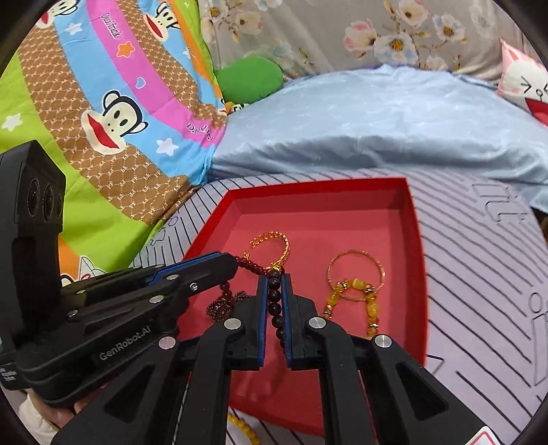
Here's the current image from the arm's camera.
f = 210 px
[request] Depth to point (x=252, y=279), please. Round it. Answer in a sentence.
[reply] The depth of point (x=252, y=279) is 9in.
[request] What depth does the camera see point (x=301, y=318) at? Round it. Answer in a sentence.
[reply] The range from the camera to point (x=301, y=318) is 3in.
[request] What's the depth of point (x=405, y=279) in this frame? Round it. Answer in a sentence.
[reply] Point (x=405, y=279) sits 7in from the camera.
